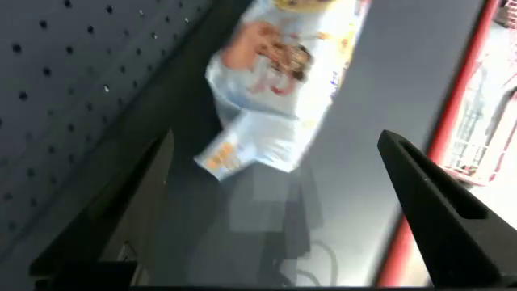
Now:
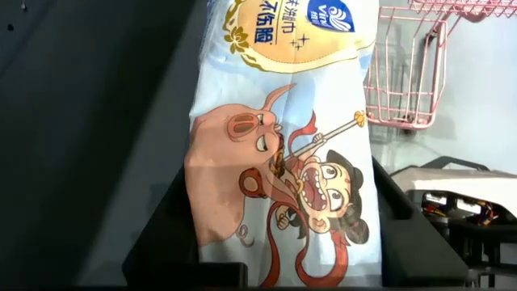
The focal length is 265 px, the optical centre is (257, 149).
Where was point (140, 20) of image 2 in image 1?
hidden
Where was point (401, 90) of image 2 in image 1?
[467, 139]
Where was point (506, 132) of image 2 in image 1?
out of view
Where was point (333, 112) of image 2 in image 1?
moved
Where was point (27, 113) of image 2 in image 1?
[172, 107]
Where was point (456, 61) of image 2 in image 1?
out of view
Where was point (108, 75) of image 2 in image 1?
hidden
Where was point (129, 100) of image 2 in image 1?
hidden
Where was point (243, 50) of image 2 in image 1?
moved
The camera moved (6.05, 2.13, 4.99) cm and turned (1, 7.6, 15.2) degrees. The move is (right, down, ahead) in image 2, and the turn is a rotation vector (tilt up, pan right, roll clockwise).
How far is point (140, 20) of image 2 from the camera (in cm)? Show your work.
Same point in image 1: hidden, so can't triangulate
Depth ≈ 25.3 cm
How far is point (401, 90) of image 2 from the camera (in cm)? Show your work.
Same point in image 1: (467, 139)
Lens distortion: small
With the camera's turn undone = (467, 139) rotated by (-1, -7.6, -15.2) degrees = (407, 99)
Parallax in y = 99 - 90 = 9 px, too small to triangulate
Depth ≈ 99.8 cm
